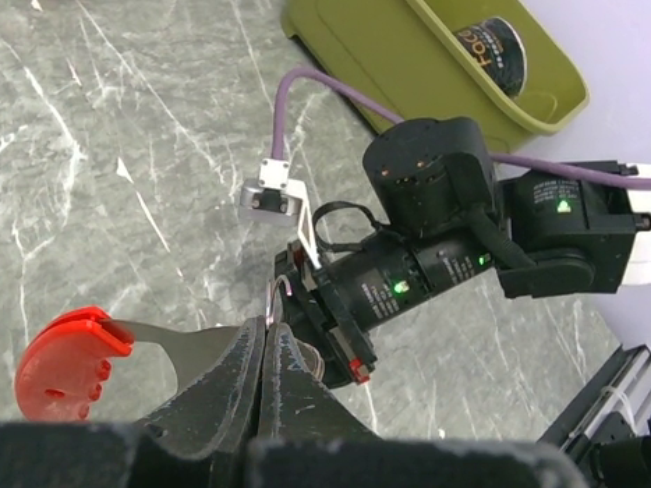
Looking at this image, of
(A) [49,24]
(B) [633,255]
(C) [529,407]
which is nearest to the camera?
(B) [633,255]

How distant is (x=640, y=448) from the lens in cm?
58.7

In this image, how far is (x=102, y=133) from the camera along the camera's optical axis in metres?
0.480

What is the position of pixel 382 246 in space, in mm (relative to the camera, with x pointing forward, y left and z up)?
(384, -39, -2)

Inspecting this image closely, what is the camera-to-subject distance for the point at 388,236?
1.269 feet

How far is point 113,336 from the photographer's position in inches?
6.88

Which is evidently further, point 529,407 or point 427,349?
point 529,407

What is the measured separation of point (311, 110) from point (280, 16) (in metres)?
0.165

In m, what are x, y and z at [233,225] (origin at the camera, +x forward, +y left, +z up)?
(0.512, 0.087, 0.017)

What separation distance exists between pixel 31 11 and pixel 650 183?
1.745 feet

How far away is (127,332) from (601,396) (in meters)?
0.710

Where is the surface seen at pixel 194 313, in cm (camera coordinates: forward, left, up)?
(44.1, 10.8, -5.7)

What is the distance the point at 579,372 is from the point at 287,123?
488 mm

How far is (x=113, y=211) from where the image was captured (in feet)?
1.464

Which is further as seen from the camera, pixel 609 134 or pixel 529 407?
pixel 609 134

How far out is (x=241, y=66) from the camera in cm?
64.1

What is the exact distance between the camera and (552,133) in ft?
1.991

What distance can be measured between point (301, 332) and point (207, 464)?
0.351 m

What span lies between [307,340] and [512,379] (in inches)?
13.17

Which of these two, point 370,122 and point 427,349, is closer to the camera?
point 427,349

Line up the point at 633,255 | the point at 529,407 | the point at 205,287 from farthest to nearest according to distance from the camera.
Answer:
the point at 529,407 > the point at 205,287 > the point at 633,255

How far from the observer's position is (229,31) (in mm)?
662

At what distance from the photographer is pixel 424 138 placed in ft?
1.093
